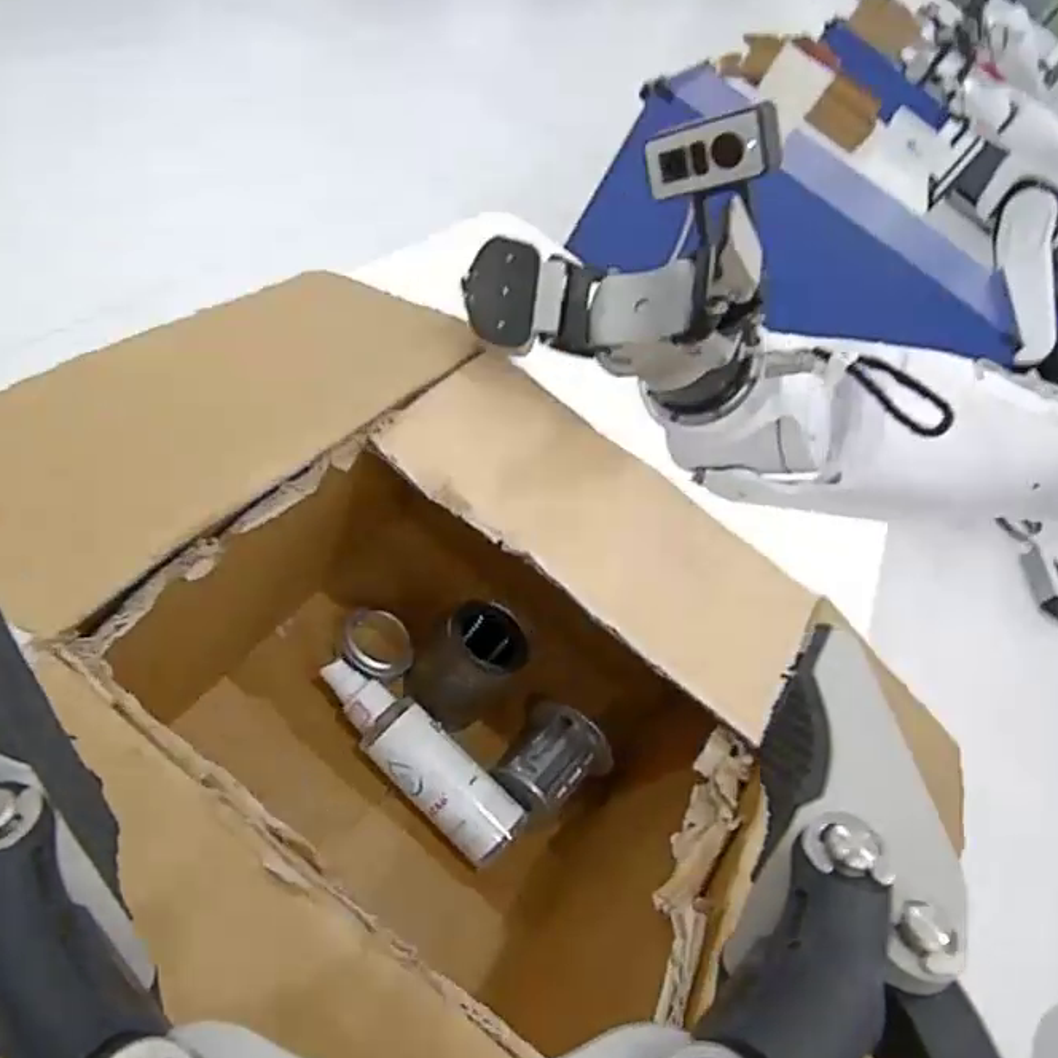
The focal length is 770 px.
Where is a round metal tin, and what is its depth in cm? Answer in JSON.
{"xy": [373, 652], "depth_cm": 45.4}
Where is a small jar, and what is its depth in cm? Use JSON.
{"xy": [560, 754], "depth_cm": 43.3}
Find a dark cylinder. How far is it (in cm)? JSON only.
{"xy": [475, 662], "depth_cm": 40.4}
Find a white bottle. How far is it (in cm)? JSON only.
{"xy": [432, 770], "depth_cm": 40.6}
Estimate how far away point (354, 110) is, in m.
2.482
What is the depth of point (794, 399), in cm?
46.9
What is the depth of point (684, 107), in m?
1.024
